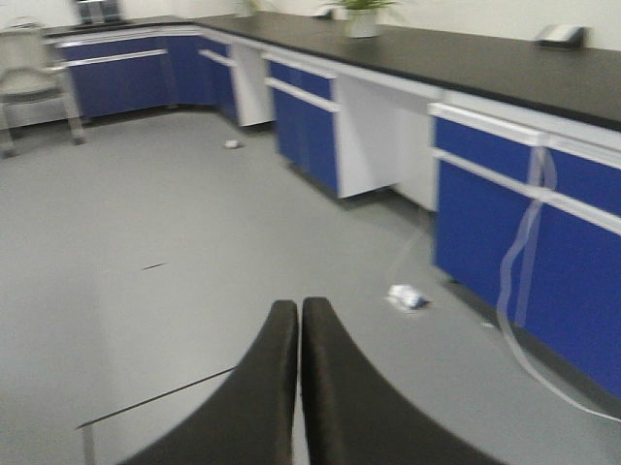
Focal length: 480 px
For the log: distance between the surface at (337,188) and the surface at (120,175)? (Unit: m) 1.463 m
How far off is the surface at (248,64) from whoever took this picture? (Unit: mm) 3336 mm
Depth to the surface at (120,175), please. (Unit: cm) 298.7 cm
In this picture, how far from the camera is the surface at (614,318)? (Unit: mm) 1066 mm
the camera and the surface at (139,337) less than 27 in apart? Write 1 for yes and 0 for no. 0
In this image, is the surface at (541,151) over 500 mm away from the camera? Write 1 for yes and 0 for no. 1
